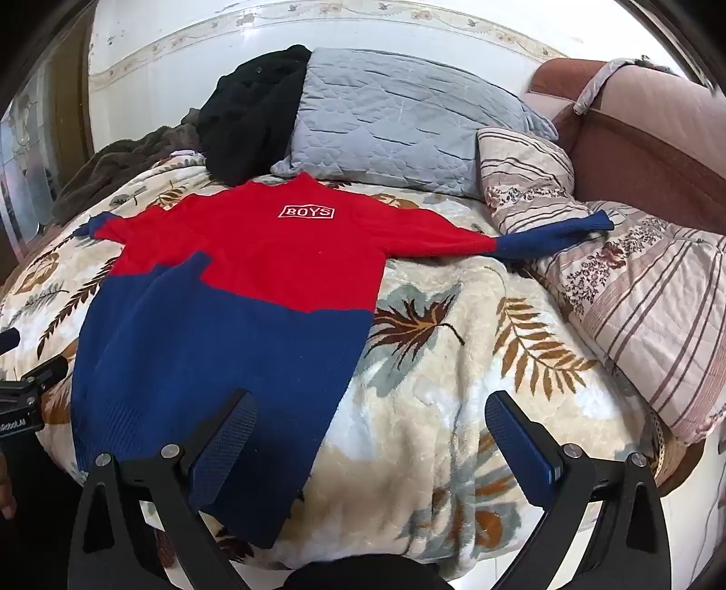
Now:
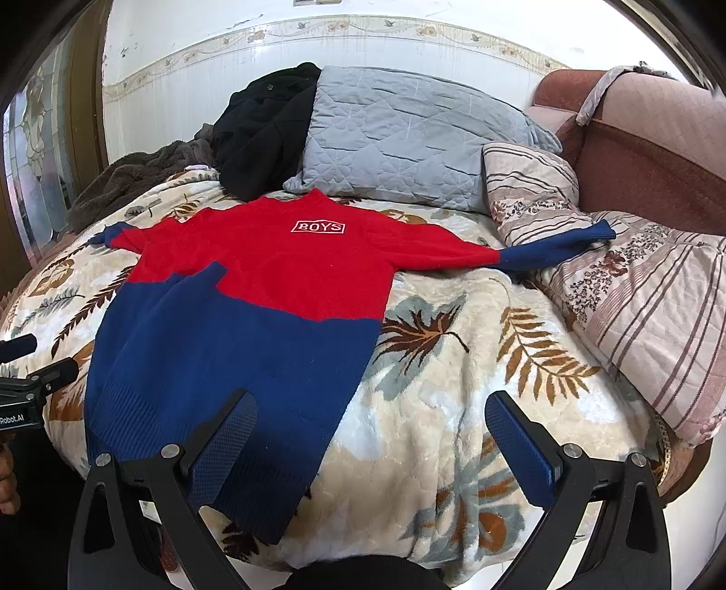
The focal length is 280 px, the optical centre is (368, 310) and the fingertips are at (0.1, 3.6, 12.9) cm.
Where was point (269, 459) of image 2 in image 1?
[259, 461]
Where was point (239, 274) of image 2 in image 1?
[224, 264]
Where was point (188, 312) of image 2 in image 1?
[171, 305]
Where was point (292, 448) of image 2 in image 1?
[283, 450]
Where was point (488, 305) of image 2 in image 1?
[485, 295]
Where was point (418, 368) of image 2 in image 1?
[411, 362]
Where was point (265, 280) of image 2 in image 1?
[252, 270]
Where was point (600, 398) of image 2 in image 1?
[597, 393]
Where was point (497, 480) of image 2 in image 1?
[494, 478]
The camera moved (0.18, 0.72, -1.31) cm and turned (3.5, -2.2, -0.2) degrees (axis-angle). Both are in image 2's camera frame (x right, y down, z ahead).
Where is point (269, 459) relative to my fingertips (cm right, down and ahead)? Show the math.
Match in image 1: (259, 461)
Lens distortion: too large to triangulate
Depth by eye: about 17.1 cm
Right of the camera: about -7.1 cm
Down from the camera: about 10.6 cm
From the fingertips = (right, down, depth) - fingertips = (-7.1, 10.6, 17.1) - (0.1, 3.6, 12.9) = (-7.2, 7.0, 4.2) cm
Between the fingers? no
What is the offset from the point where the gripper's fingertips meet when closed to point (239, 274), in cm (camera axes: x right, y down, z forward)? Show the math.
Match in image 1: (224, 264)
Lens distortion: too large to triangulate
Depth by eye: about 30.6 cm
Right of the camera: about -15.3 cm
Down from the camera: about -4.3 cm
From the fingertips = (right, down, depth) - fingertips = (-15.3, -4.3, 30.6) - (0.1, 3.6, 12.9) = (-15.4, -7.9, 17.7) cm
Between the fingers? no
